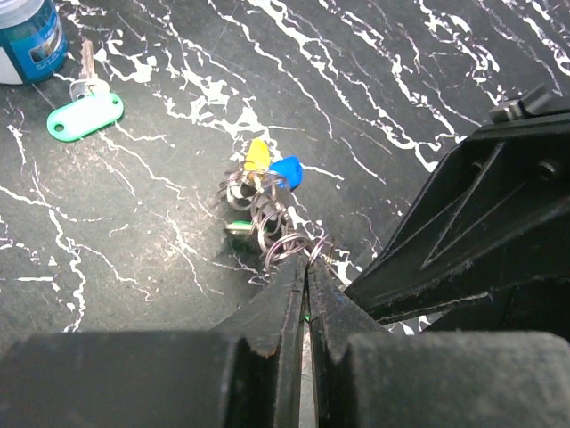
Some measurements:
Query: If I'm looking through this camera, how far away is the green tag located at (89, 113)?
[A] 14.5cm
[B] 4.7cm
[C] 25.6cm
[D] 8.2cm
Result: C
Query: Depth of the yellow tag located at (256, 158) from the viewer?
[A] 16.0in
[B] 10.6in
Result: B
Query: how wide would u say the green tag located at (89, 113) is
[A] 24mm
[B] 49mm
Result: A
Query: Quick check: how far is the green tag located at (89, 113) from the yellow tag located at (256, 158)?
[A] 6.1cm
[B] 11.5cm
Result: B
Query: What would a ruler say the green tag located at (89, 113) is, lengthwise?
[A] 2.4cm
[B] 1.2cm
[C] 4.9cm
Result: C
